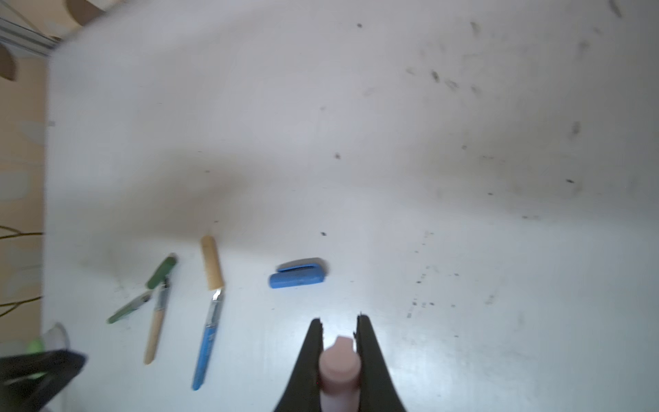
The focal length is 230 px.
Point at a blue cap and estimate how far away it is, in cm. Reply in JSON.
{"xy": [307, 273], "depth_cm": 20.6}
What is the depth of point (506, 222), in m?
0.154
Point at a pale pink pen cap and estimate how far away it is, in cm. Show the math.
Pixel: (339, 362)
Edges: (318, 367), (361, 361)
Apparent size = √((361 - 318)² + (367 - 361)²) = 43 px
Actual size ≈ 1.3 cm
Depth = focal length · actual size / apparent size = 230 · 1.3 / 43 = 7.0 cm
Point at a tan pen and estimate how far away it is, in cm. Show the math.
Pixel: (159, 312)
Edges: (147, 364), (167, 277)
Apparent size = √((167 - 147)² + (364 - 277)²) = 89 px
Actual size ≈ 11.8 cm
Depth = focal length · actual size / apparent size = 230 · 11.8 / 89 = 30.5 cm
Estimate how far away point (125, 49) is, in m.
0.371
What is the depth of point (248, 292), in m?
0.247
